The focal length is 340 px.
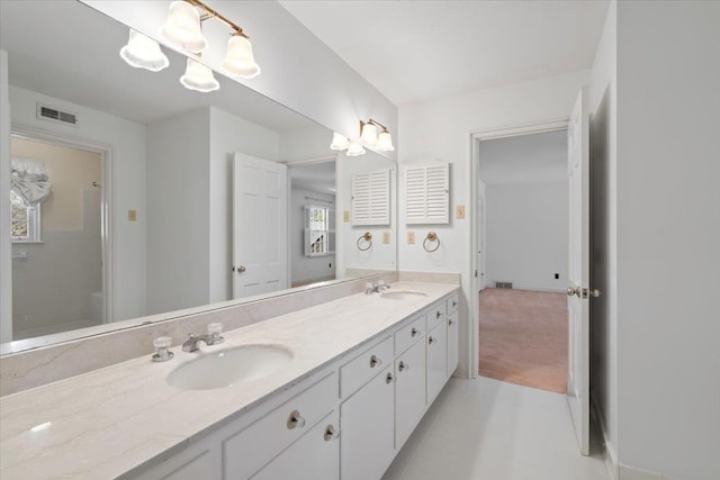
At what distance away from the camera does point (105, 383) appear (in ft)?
3.06

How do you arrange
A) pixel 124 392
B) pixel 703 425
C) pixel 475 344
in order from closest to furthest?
pixel 124 392 < pixel 703 425 < pixel 475 344

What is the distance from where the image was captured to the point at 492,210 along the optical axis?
779 centimetres

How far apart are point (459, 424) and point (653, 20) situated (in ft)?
7.80

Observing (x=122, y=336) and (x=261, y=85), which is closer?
(x=122, y=336)

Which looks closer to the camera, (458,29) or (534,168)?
(458,29)

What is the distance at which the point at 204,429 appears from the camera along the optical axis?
0.71 meters

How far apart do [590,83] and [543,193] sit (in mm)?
5422

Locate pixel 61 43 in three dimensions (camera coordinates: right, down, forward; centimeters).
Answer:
(-88, -58, 99)

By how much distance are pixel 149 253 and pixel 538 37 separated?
7.95 feet

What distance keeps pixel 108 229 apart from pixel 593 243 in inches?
105

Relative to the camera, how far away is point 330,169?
90.2 inches

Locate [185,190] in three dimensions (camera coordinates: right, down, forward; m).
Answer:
(-0.69, -0.20, 1.33)

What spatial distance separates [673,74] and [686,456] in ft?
5.62

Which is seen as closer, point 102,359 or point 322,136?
point 102,359

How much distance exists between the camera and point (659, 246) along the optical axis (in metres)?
1.53

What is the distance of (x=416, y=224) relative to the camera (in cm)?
301

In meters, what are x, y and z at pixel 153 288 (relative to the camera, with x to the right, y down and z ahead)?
(-0.76, 0.18, 1.24)

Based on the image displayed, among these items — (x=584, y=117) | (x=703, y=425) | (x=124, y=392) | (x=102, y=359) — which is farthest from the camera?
(x=584, y=117)

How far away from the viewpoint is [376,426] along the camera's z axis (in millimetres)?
1443

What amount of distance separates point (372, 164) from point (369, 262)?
2.66 feet

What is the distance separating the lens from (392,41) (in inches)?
83.1

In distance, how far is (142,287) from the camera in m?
1.21
